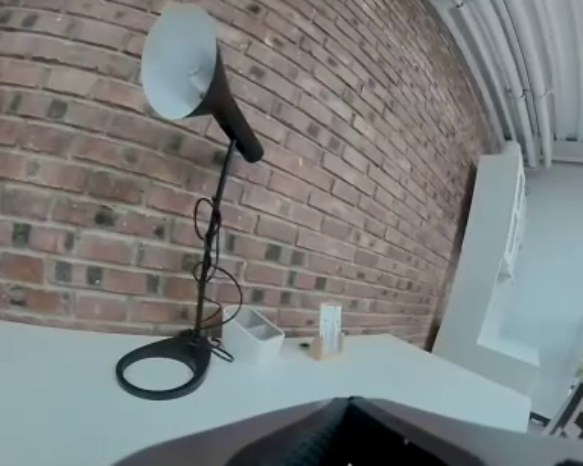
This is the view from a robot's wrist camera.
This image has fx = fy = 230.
How far into the scene is the spot at pixel (510, 166), counting from the camera (mm)? Format: JSON
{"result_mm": 1009}
How much distance lies between the spot at pixel (166, 125) and the spot at pixel (186, 398), point to point (mm)? Format: JSON
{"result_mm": 504}
Camera-to-spot at pixel (166, 125) range (mm)? Format: JSON
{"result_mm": 469}
Which has the larger depth value, the spot at pixel (186, 398) or the spot at pixel (413, 392)? Format: JSON
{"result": "spot at pixel (413, 392)"}
What is the distance between the spot at pixel (538, 361) and the spot at pixel (422, 107), measured point to point (mm)? Format: JSON
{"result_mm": 1469}
camera to the spot at pixel (538, 361) distance pls
[mm] Format: JSON
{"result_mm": 651}
How far is it from the spot at pixel (510, 166) over to the spot at pixel (442, 258) (mm)? Format: JSON
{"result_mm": 731}
